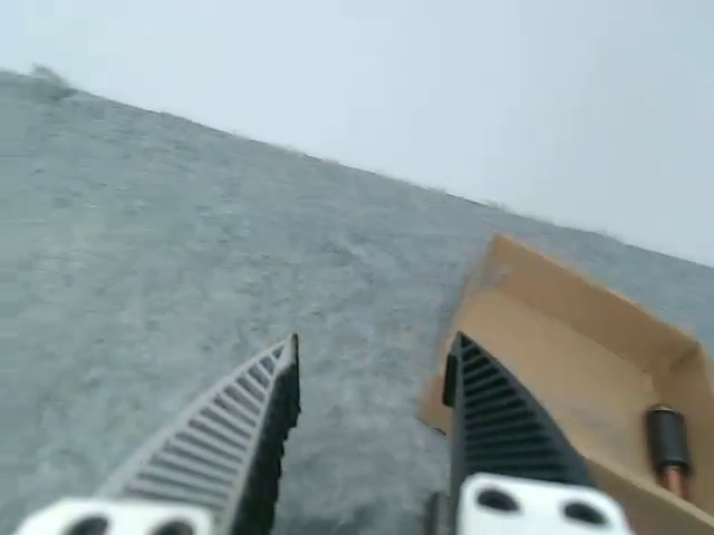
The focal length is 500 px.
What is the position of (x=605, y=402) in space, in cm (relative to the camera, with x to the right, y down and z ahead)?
(15.0, 7.9, 30.2)

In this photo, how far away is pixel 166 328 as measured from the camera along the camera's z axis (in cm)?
22.6

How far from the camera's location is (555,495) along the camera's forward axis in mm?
69

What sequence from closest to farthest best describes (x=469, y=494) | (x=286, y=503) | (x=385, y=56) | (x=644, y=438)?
1. (x=469, y=494)
2. (x=286, y=503)
3. (x=644, y=438)
4. (x=385, y=56)

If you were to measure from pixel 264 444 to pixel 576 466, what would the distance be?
53 millimetres

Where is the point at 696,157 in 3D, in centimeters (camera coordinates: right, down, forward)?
(31.9, -10.6, 47.0)

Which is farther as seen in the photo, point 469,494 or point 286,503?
point 286,503

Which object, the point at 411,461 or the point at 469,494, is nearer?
the point at 469,494

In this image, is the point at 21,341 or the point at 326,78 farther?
the point at 326,78

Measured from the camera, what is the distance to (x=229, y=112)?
442 mm

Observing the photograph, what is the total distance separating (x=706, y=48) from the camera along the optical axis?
1.307 feet

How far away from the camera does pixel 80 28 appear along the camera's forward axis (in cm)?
38.1

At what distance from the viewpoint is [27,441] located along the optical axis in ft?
0.582

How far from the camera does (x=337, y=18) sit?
385mm

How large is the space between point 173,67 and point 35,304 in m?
0.269

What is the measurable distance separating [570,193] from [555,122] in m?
0.085

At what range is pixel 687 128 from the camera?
0.449m

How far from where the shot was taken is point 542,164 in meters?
0.477

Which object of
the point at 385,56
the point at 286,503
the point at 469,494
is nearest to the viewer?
the point at 469,494

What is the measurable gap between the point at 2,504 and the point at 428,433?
0.543ft

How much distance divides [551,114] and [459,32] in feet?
0.372

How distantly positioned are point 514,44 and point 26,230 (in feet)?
1.183

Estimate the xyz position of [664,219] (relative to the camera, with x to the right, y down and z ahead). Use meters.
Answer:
(0.319, -0.054, 0.519)
